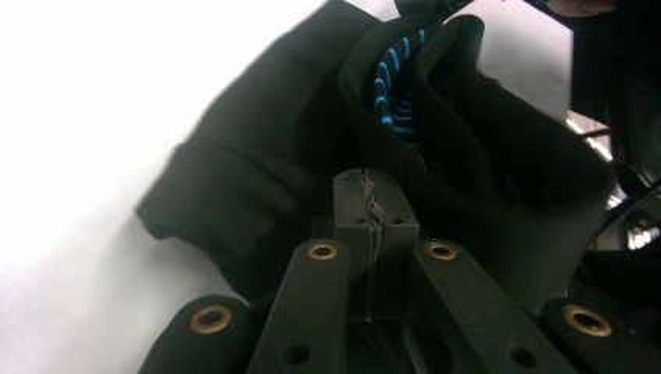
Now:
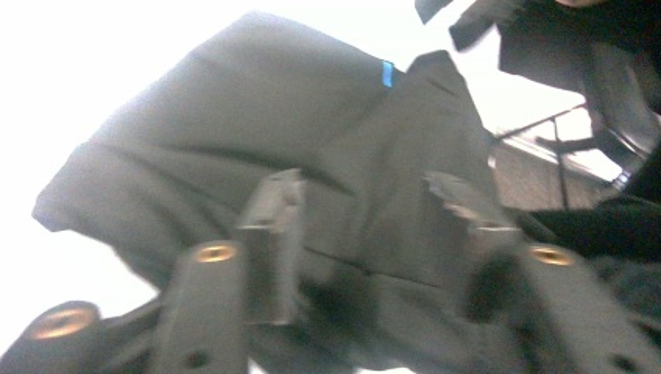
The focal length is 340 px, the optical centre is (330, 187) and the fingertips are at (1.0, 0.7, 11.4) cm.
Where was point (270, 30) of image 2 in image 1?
[346, 22]
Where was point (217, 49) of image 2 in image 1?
[301, 41]
